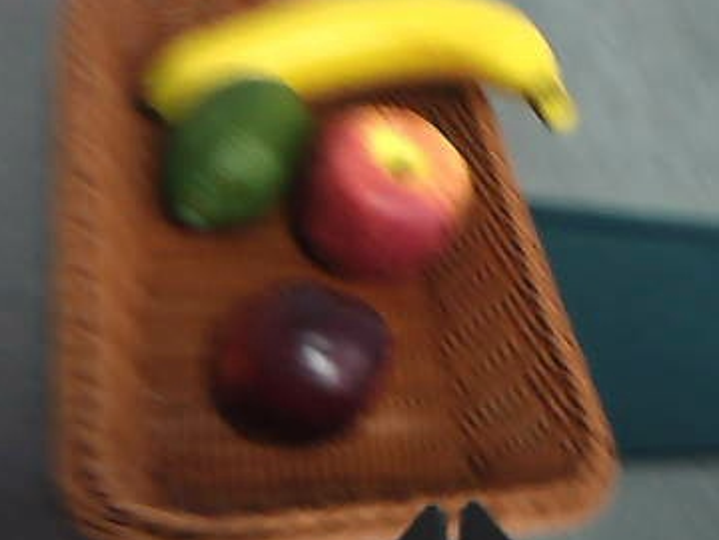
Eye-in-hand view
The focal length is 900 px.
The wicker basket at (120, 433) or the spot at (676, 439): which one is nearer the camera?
The wicker basket at (120, 433) is closer to the camera.
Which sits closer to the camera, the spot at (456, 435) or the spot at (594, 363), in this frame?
The spot at (456, 435) is in front.
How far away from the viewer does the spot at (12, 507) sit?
Roughly 32.2 cm from the viewpoint.
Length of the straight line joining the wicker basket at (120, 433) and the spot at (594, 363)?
About 24.1 cm, straight-line.
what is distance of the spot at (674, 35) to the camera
Depth: 69.8 cm.
